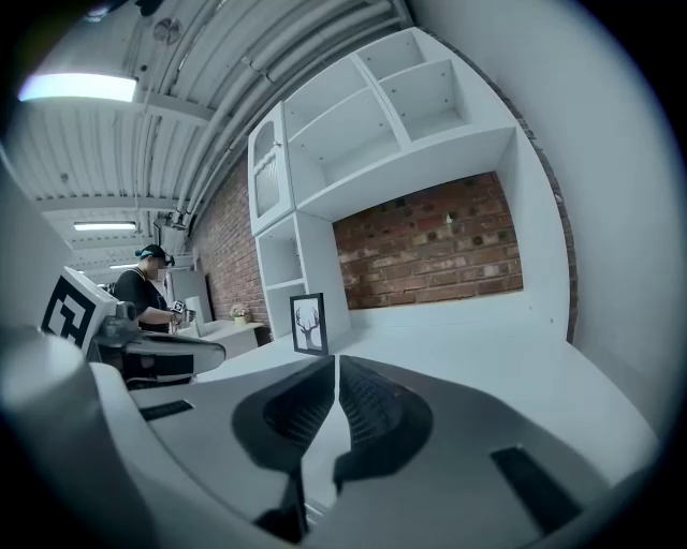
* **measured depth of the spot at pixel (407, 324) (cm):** 59.2
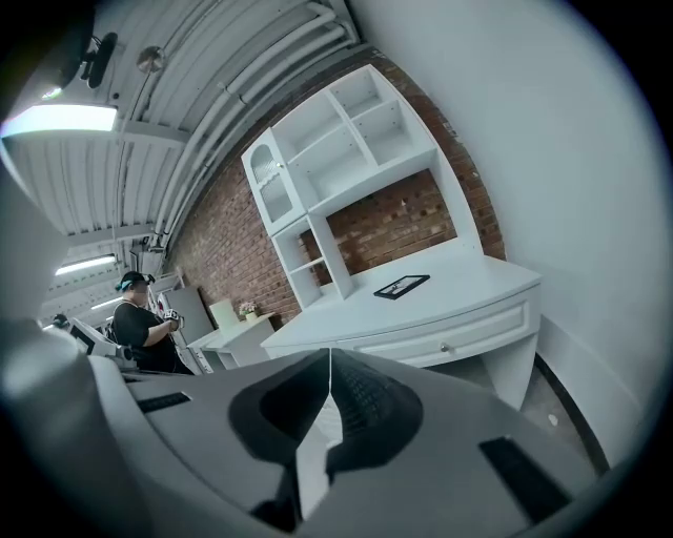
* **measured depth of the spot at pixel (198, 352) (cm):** 136.1
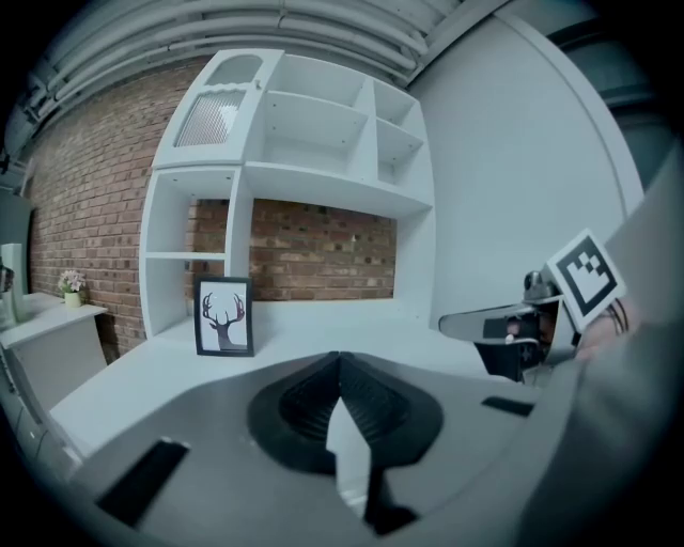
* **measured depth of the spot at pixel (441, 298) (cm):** 70.4
